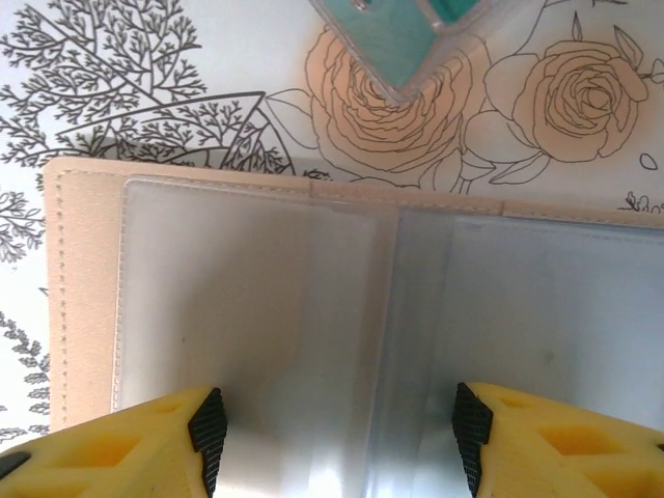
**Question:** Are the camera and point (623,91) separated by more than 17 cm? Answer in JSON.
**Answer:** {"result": false}

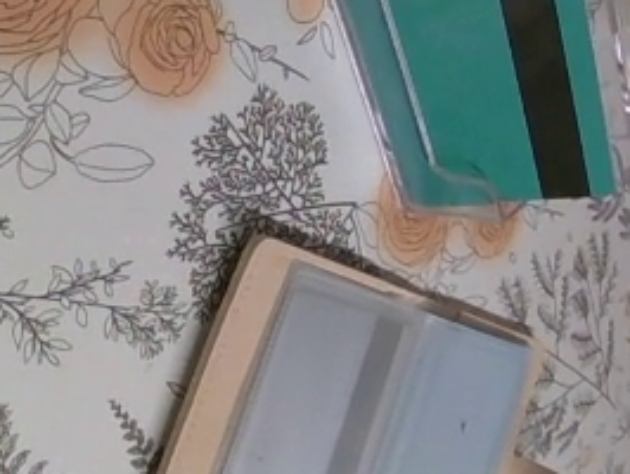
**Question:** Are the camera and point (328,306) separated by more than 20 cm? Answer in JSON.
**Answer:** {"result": true}

